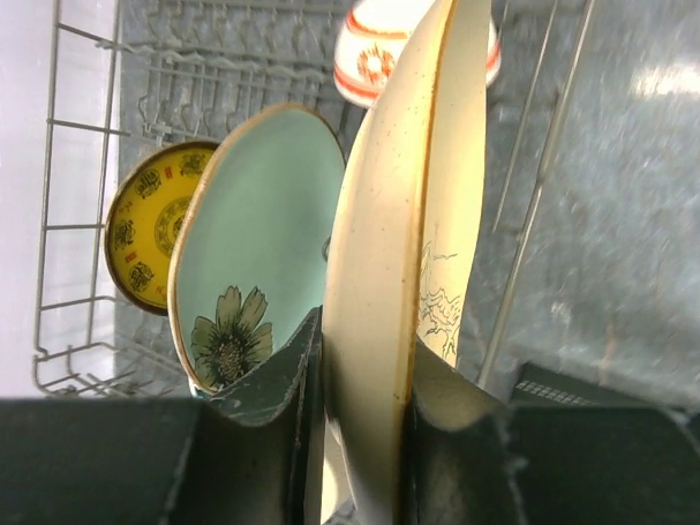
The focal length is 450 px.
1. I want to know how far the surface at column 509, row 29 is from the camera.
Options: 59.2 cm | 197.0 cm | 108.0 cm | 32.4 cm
32.4 cm
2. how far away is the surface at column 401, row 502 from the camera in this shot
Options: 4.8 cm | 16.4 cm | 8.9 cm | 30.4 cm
8.9 cm
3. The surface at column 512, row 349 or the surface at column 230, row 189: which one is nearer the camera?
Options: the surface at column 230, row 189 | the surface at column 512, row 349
the surface at column 230, row 189
